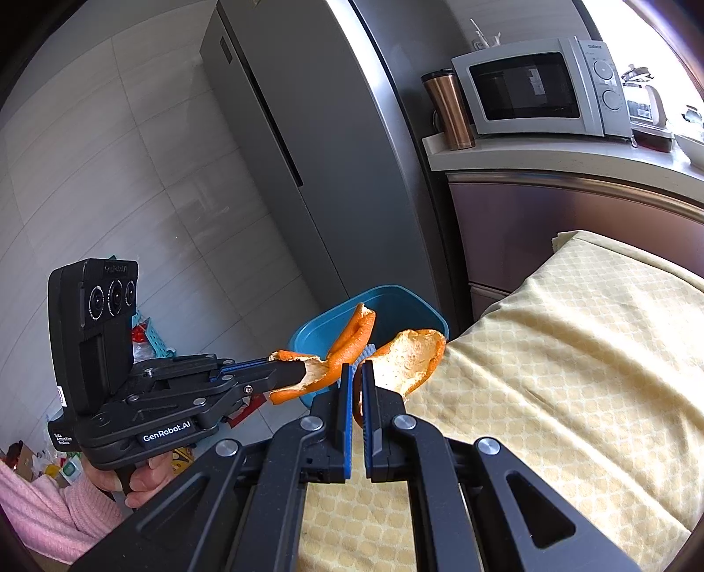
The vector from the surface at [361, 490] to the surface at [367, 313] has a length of 0.120 meters.
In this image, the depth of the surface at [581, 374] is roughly 0.138 meters.
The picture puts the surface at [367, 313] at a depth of 0.184 meters.
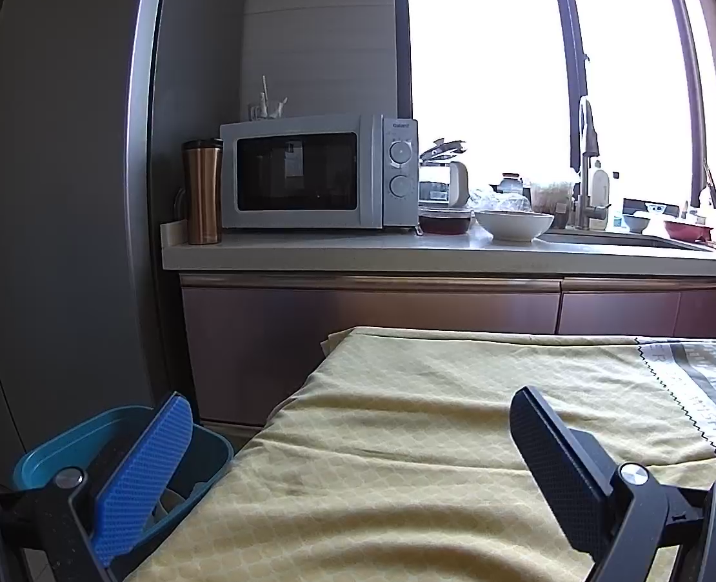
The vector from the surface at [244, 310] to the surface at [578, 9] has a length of 1.628 meters.
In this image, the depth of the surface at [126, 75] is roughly 0.511 meters.
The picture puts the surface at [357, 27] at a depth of 1.062 meters.
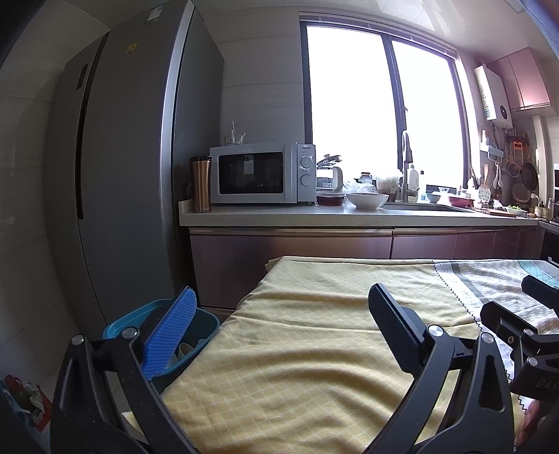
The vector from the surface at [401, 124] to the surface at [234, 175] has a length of 1.194 meters.
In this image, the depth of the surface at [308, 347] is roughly 0.220 meters.
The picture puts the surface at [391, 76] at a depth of 1.131 meters.
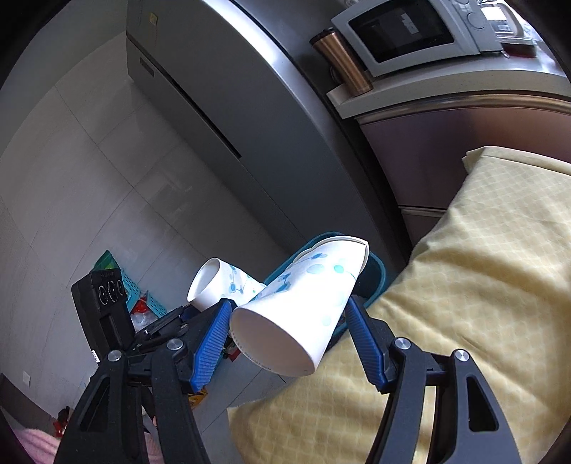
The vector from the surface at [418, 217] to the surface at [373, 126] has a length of 0.327 meters.
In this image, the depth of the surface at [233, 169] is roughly 1.017 meters.
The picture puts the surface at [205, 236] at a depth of 1.304 meters.
